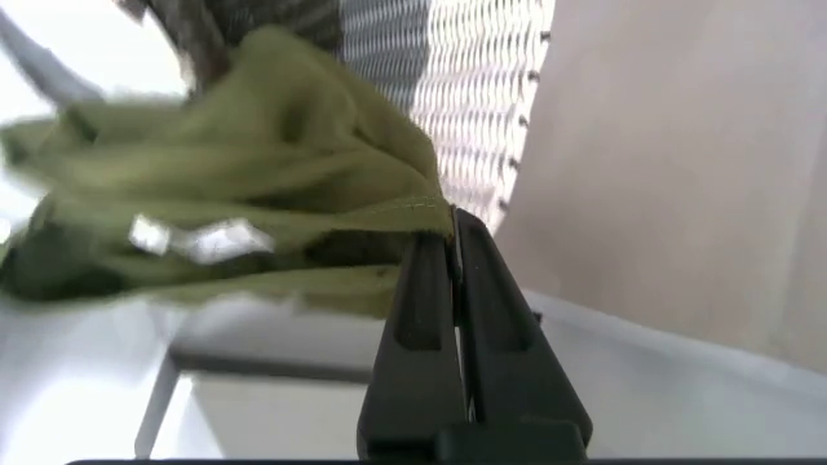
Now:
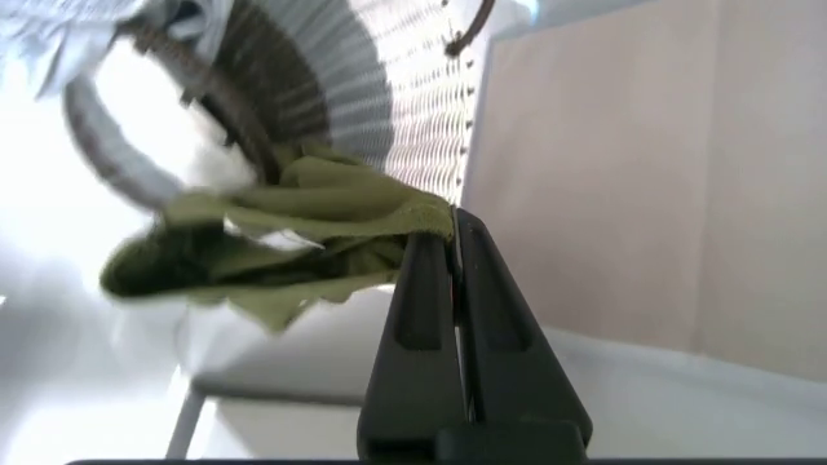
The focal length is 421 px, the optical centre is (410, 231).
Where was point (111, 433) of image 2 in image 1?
[68, 406]
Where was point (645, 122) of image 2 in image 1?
[738, 69]
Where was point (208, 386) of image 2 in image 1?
[187, 355]
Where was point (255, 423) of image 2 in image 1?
[236, 408]
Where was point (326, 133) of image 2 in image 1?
[337, 52]
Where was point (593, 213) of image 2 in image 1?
[655, 180]
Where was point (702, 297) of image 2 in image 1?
[788, 294]
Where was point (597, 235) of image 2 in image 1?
[657, 207]
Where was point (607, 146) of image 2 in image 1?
[683, 98]
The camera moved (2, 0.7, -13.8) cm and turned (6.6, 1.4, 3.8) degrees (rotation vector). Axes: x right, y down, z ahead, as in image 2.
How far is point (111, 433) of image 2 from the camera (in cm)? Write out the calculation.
In image 1: (68, 406)
Lens distortion: small
Corrected for the turn = (68, 406) rotated by (-6.6, -1.4, -3.8) degrees = (44, 496)
Shift in x = 44 - 111 = -67 px
Pixels from centre = 44 - 410 = -366 px
Depth = (focal length * move right - pixels from centre * move ahead) / shift = (421 * 2 - (-366) * (-13.8)) / (-67) = (842 - 5050.8) / (-67) = -4208.8 / (-67) = 62.8 cm
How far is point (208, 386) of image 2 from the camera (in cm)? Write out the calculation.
In image 1: (187, 355)
Lens distortion: small
Corrected for the turn = (187, 355) rotated by (-6.6, -1.4, -3.8) degrees = (174, 428)
Shift in y = 428 - 386 = 42 px
Pixels from centre = 428 - 231 = 197 px
Depth = (focal length * move down - pixels from centre * move ahead) / shift = (421 * 0.7 - 197 * (-13.8)) / 42 = (294.7 - (-2718.6)) / 42 = 3013.3 / 42 = 71.7 cm
